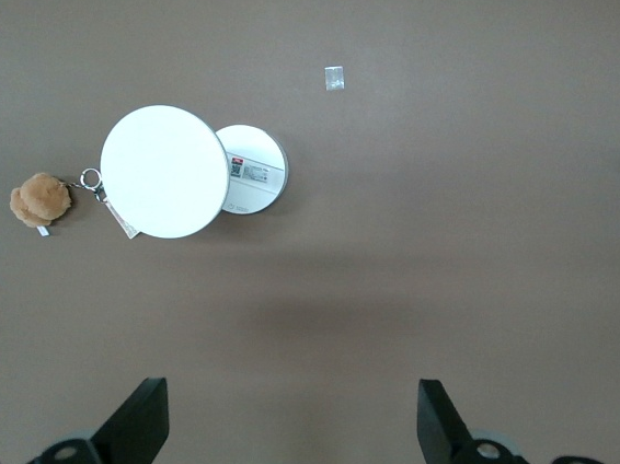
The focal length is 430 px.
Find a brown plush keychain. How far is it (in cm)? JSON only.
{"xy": [41, 201], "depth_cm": 57.3}
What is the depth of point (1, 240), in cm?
62.3
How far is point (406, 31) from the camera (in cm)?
55.2
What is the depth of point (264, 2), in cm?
55.2
